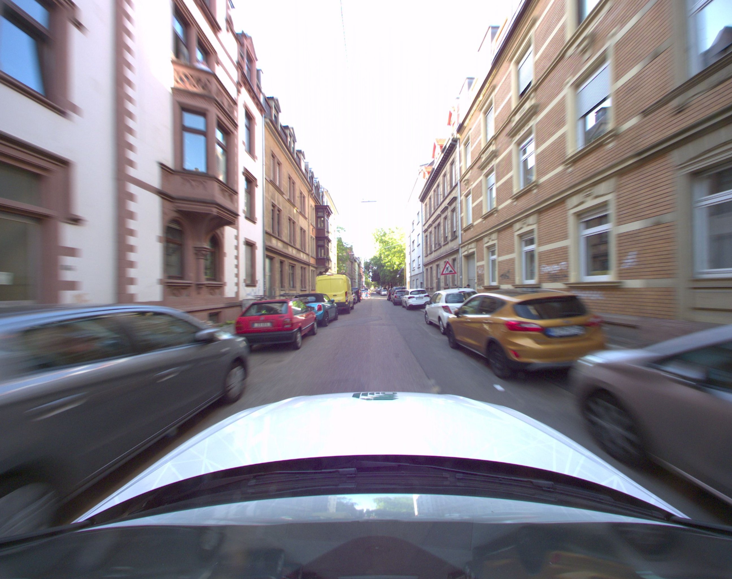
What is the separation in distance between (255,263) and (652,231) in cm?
1495

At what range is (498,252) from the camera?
12.8m

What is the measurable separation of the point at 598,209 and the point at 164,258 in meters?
12.1

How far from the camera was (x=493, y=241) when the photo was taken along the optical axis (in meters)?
13.1

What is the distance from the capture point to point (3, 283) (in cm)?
539

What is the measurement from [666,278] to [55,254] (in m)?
12.1

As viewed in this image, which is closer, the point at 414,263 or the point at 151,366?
the point at 151,366

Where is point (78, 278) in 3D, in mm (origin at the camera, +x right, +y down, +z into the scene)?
(-6167, -186, 5781)

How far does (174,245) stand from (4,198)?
12.6 feet

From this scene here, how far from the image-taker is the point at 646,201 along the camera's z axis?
582cm

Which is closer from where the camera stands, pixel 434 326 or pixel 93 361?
pixel 93 361

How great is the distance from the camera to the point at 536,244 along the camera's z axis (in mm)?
9712

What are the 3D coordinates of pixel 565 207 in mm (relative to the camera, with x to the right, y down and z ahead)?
(5876, -2389, 8273)

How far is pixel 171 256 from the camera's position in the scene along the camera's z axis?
919 centimetres

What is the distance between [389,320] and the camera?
1327cm

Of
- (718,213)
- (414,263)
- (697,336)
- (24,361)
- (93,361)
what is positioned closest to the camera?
(24,361)

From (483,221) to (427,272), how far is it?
51.2 feet

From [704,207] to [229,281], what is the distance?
1399cm

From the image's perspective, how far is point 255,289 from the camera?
47.8ft

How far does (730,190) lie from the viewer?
182 inches

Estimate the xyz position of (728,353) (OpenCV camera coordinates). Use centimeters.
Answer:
(267, 48, 204)

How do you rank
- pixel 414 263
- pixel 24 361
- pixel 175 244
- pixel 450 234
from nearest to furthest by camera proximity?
pixel 24 361
pixel 175 244
pixel 450 234
pixel 414 263

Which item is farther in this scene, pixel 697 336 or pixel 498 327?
pixel 498 327
